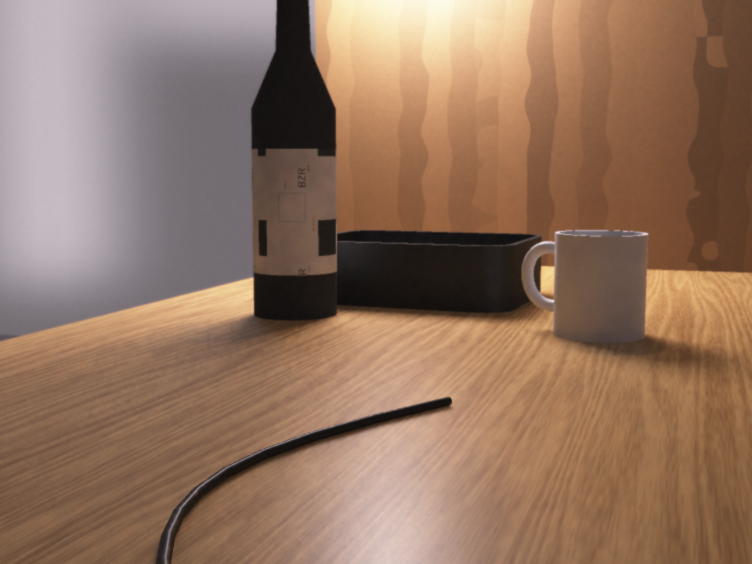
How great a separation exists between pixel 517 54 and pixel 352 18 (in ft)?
0.791

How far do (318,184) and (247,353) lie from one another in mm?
206

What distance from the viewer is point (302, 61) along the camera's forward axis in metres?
0.865

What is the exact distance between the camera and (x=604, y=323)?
762 millimetres

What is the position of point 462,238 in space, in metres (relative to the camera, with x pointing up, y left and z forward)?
(0.048, -0.096, 1.099)

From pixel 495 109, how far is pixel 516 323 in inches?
21.94

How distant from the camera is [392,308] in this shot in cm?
94.8

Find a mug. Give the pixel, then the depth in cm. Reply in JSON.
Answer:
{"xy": [594, 284], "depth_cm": 76.1}

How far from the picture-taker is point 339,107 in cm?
141.2

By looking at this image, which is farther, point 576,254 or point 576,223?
point 576,223

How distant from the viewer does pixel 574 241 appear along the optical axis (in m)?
0.766

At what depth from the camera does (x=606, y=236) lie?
0.755 meters

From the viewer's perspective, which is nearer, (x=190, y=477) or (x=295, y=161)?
(x=190, y=477)

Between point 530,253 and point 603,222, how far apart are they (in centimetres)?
52.2

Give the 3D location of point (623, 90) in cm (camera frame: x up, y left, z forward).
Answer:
(25.0, -32.3, 129.2)

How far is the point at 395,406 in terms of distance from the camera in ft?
1.841

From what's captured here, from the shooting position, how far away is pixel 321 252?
0.875 meters
